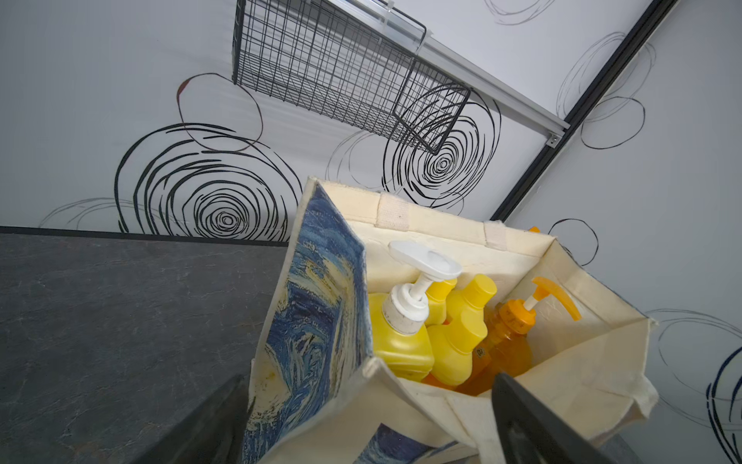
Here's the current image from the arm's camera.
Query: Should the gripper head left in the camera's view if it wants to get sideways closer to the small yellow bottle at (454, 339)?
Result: no
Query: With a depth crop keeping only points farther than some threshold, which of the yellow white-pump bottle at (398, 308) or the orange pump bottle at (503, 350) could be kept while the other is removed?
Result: the orange pump bottle
